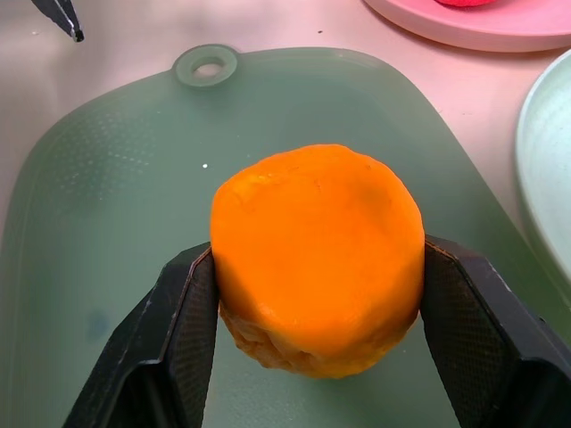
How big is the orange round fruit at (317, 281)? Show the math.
Physical size ≈ 5.9 cm
Opposite edges: (317, 144), (317, 377)
Size in pixels = 377 - 144 = 233 px
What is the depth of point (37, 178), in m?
0.171
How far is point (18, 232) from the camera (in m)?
0.158
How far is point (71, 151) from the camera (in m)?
0.177
